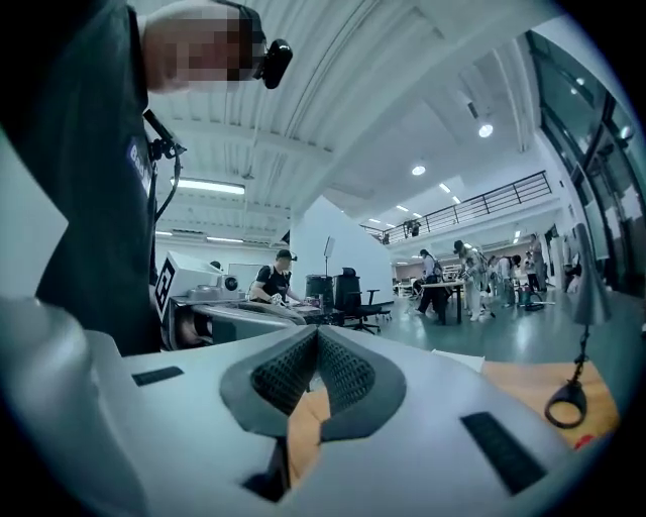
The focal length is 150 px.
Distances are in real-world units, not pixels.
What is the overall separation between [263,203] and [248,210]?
36.9cm

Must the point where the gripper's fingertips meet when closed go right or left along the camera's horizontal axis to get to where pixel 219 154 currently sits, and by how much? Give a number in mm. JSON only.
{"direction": "left", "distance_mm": 1427}

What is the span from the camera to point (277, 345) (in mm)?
73

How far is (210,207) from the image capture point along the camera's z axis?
282.3 cm

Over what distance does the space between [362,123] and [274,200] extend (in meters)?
2.341

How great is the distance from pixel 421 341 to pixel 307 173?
3.060 metres

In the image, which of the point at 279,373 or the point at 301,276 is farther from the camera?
the point at 301,276

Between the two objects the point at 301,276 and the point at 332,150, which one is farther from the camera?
the point at 301,276

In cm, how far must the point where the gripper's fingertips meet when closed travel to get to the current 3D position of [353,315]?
257.5

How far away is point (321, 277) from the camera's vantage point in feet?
10.117

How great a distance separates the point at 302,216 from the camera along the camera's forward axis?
3.323 meters

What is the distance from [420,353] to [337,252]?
3533mm

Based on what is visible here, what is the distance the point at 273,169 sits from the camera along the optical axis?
7.093 ft

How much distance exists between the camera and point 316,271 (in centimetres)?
322.1

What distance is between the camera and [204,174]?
1973mm

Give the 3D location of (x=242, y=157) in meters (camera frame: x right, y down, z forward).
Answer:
(-1.118, -1.370, 1.796)

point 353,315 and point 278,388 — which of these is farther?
point 353,315

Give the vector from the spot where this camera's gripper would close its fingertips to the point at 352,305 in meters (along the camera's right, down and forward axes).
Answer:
(0.524, 0.814, 2.376)

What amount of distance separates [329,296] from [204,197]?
341.2 cm

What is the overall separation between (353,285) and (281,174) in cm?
227.7

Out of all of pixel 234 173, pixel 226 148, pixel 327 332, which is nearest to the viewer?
pixel 327 332

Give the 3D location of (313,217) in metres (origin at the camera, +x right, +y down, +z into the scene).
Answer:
(-0.203, -0.846, 3.455)

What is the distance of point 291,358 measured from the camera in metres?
0.074

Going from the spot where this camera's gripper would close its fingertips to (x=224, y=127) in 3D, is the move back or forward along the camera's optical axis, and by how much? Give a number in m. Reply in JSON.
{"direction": "forward", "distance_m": 1.116}

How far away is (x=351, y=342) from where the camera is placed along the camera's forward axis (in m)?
0.077

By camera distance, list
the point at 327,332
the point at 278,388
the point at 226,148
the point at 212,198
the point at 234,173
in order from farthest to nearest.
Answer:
the point at 212,198 > the point at 234,173 > the point at 226,148 > the point at 327,332 > the point at 278,388

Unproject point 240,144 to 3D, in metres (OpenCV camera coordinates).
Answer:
(-1.051, -1.412, 1.585)
